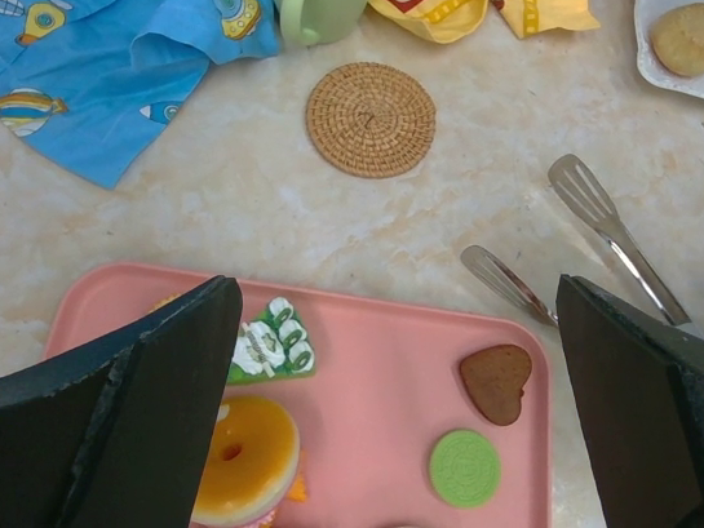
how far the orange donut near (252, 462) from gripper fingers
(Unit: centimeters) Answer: Measured from the fingertips, the orange donut near (252, 462) is 18.1 cm away.
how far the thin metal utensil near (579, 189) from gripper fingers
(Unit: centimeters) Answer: Measured from the fingertips, the thin metal utensil near (579, 189) is 32.2 cm away.
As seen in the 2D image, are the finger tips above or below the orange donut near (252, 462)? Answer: In the 2D image, the finger tips are above the orange donut near (252, 462).
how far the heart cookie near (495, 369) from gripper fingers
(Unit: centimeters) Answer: Measured from the fingertips, the heart cookie near (495, 369) is 23.2 cm away.
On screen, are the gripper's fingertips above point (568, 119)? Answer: No.
